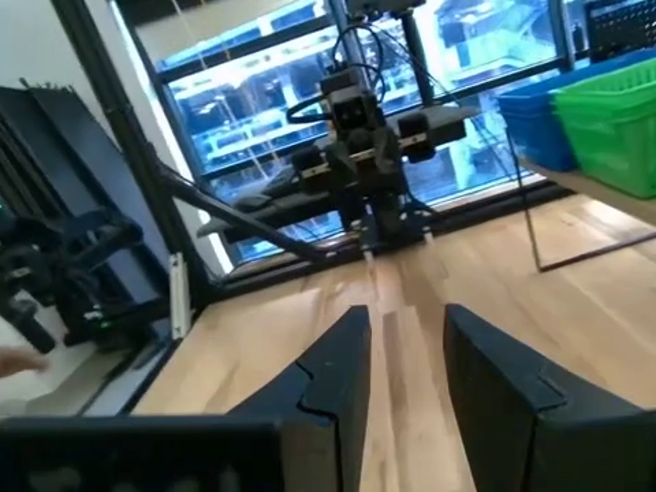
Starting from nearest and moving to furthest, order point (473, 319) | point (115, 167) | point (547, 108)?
point (473, 319) → point (547, 108) → point (115, 167)

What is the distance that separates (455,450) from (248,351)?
33.4 cm

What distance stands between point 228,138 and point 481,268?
2.849m

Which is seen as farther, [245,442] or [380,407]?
[380,407]

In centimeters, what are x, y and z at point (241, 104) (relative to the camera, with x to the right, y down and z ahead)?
(-58.5, -96.5, 308.5)

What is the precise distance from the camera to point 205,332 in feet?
2.297

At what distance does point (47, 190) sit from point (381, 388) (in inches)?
89.46

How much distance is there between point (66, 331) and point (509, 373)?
0.957 meters

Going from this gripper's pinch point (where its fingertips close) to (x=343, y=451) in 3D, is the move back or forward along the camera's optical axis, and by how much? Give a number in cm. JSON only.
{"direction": "back", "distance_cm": 4.7}

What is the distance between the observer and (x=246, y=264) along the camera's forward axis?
0.894m

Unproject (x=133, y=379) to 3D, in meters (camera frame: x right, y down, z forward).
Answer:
(-0.272, 0.188, 0.644)

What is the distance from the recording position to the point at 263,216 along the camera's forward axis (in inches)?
45.12

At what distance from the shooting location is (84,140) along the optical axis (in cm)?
245.4

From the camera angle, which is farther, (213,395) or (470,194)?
(470,194)

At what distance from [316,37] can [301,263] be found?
8.284 ft

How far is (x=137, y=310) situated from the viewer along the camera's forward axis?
859mm

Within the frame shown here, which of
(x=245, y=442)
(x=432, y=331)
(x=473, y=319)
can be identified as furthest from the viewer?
(x=432, y=331)

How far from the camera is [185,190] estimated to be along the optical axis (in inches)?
30.38

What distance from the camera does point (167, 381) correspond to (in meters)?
0.588

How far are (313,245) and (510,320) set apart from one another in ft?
1.381

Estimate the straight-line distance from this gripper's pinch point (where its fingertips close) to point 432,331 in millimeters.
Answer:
396

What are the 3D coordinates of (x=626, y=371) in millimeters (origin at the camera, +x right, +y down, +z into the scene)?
(240, 101, 332)

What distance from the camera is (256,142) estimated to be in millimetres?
3163

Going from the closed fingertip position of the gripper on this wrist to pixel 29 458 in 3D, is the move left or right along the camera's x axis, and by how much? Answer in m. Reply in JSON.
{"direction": "left", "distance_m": 0.044}

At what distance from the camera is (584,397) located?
59 mm

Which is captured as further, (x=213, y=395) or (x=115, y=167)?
(x=115, y=167)

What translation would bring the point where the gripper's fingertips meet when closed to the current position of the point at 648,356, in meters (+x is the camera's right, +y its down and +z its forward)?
(0.242, 0.071, 0.229)
